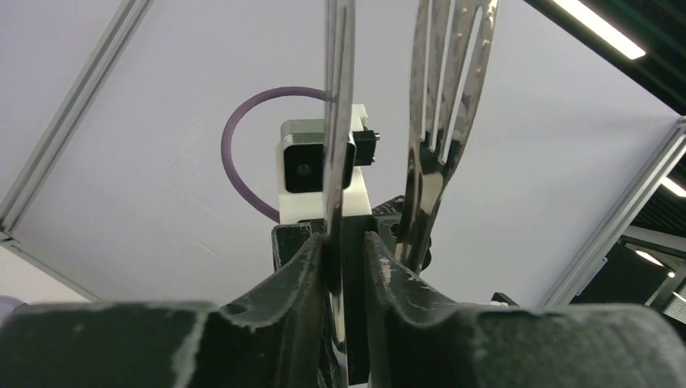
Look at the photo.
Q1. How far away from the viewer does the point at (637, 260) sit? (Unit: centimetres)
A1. 79.9 centimetres.

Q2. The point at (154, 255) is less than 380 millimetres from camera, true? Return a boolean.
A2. false

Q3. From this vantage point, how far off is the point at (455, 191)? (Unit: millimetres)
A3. About 712 millimetres.

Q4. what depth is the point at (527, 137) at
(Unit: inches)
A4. It's 27.8 inches away.

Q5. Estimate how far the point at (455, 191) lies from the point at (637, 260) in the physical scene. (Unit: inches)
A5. It comes to 19.1 inches.

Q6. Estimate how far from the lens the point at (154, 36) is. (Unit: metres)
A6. I'd estimate 0.676 metres.

